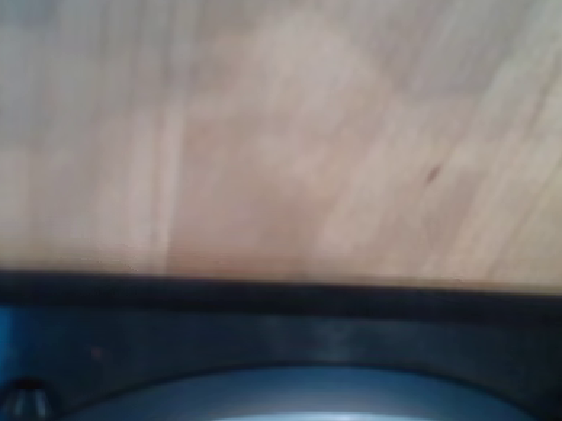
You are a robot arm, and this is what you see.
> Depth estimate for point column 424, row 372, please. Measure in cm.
14.6 centimeters
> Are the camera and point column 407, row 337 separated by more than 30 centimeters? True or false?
False
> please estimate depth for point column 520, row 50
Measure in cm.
10.8 centimeters
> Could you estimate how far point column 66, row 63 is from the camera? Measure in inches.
4.0 inches
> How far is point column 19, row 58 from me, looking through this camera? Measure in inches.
4.0 inches
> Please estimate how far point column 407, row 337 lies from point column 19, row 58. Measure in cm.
7.4 centimeters
